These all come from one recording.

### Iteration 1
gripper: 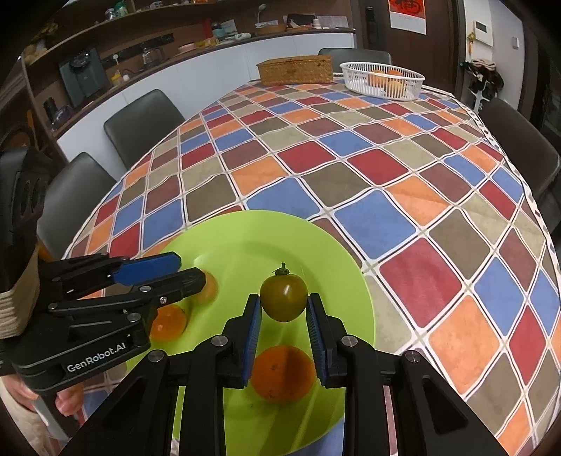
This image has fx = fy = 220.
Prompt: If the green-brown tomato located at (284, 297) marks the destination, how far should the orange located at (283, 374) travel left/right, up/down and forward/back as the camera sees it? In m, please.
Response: Right by 0.001 m, up by 0.048 m and back by 0.000 m


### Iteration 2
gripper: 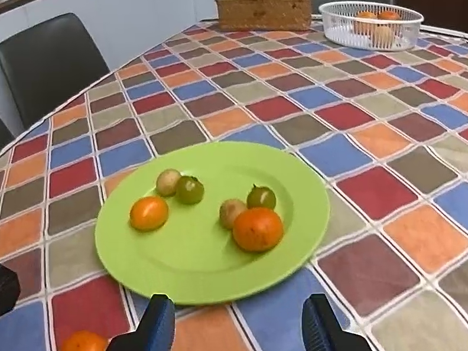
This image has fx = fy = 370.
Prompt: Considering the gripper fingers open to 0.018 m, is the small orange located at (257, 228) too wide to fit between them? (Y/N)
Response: Y

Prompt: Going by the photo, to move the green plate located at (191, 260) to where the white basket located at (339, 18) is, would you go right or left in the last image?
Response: Right

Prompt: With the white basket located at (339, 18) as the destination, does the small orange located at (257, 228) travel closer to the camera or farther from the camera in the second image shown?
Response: Farther

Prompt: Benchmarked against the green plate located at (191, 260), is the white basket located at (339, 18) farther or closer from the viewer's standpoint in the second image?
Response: Farther

